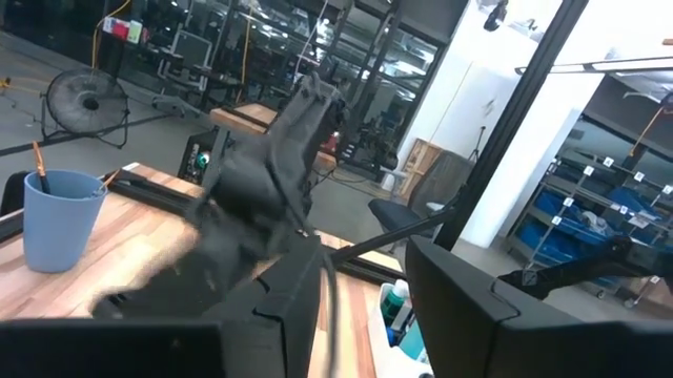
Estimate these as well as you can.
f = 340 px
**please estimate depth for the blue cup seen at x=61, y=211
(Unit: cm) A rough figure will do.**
I'd say 42 centimetres.

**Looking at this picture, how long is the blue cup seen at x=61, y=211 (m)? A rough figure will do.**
Approximately 0.14 metres.

